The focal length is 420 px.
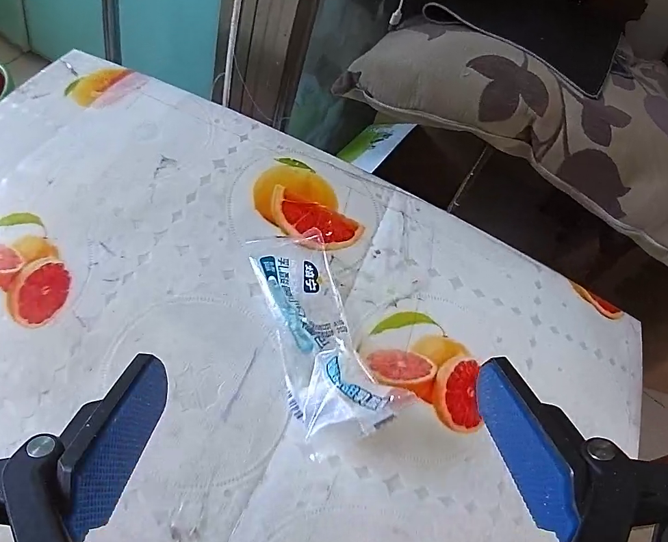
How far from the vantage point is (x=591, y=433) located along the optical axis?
0.224 m

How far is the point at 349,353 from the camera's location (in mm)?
207

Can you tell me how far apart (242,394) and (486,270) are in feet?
0.569

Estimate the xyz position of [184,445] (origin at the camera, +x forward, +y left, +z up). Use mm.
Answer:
(173, 67, -81)

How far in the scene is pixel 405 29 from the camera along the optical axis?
47.4 centimetres

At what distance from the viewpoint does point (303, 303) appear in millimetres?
209

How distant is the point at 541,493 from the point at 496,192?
1.044 metres

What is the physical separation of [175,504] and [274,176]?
198mm

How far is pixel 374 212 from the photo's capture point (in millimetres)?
270

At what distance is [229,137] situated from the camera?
0.272m

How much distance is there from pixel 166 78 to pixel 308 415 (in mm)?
746

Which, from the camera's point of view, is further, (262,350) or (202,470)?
(262,350)

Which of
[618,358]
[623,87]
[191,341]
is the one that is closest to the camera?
[191,341]

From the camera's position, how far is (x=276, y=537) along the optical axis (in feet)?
0.530

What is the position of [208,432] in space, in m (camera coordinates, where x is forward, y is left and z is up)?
(0.179, 0.057, -0.076)

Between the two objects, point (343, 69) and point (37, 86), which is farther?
point (343, 69)

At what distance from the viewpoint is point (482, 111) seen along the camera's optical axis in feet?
1.396

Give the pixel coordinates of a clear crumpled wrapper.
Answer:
(321, 348)
